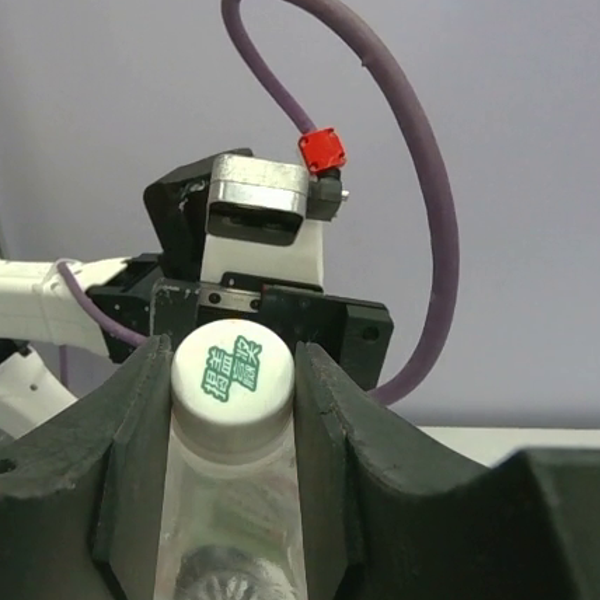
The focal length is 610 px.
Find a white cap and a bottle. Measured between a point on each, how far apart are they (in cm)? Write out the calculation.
White cap: pixel (234, 362), depth ≈ 13.6 cm
Bottle: pixel (230, 534), depth ≈ 15.1 cm
Difference across the image ≈ 4.5 cm
Depth difference = 15.1 - 13.6 = 1.5 cm
Straight-line distance = sqrt(difference across the image^2 + depth difference^2) = sqrt(4.5^2 + 1.5^2) = 4.7 cm
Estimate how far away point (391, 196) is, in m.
0.684
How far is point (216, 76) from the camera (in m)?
0.634
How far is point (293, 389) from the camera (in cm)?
13.4
